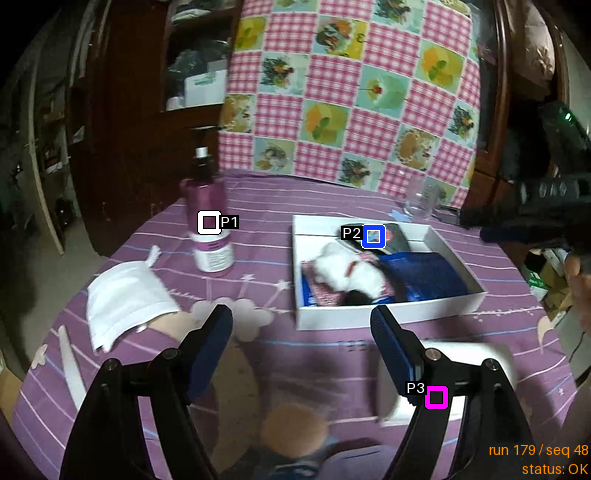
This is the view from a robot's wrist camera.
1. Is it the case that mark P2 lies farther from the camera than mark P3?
Yes
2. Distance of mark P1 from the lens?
251 millimetres
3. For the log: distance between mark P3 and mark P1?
262 millimetres
